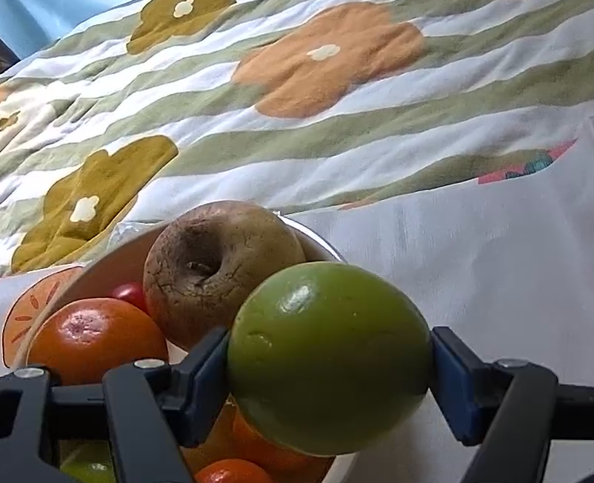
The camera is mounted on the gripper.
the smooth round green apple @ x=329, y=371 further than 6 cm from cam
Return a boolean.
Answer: True
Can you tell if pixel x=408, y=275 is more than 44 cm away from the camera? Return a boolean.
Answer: False
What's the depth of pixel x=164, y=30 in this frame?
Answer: 107.0 cm
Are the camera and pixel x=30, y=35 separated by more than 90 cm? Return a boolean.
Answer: True
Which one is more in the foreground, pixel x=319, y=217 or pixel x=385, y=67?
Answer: Pixel x=319, y=217
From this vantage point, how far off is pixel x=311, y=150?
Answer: 64.9 cm
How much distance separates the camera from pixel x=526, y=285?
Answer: 23.5 cm
